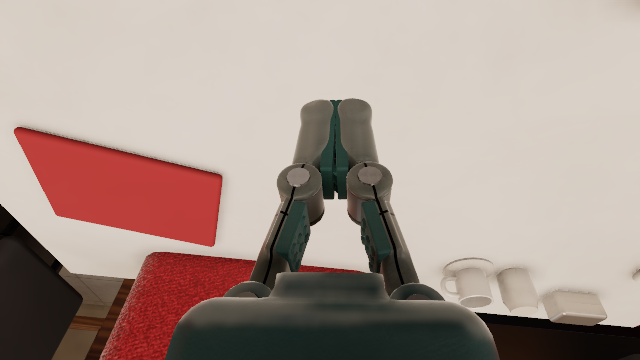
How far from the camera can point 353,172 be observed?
0.096 metres

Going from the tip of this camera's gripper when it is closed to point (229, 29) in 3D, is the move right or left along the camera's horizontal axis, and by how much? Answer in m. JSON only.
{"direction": "left", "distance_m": 0.110}

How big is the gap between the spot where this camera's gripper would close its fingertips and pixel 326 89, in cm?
34.0

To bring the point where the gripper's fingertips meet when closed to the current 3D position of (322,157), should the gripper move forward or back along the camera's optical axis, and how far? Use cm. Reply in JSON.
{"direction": "back", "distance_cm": 1.7}

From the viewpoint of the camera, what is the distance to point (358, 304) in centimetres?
6.0

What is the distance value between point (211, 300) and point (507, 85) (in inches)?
18.13

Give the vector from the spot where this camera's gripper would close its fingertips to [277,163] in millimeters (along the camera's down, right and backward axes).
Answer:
(-11, -75, -434)

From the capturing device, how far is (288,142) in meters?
0.517

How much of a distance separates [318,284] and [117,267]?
3.249 feet

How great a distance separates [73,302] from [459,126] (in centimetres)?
134.2

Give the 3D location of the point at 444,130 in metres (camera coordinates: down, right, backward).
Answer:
(-0.070, 0.176, -0.481)

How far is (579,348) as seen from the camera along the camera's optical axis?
1186mm

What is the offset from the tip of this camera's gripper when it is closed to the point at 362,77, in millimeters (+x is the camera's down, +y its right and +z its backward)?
(-113, 48, -308)

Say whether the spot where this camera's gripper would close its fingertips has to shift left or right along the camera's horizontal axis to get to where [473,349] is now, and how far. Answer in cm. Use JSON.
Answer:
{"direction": "right", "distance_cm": 1.8}

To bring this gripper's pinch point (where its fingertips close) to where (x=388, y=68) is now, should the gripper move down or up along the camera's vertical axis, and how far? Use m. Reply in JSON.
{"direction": "up", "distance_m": 0.121}

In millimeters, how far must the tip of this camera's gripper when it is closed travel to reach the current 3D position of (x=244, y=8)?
321

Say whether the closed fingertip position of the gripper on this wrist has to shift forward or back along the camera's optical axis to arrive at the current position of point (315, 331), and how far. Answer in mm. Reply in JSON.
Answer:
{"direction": "back", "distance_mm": 63}

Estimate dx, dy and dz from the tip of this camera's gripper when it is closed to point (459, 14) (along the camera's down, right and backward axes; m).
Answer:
(-0.161, 0.144, -0.245)

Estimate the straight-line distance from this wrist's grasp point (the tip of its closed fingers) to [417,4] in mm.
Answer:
310

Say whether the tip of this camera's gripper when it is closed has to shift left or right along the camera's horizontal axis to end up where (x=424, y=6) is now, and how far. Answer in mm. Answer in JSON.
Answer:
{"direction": "right", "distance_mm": 105}
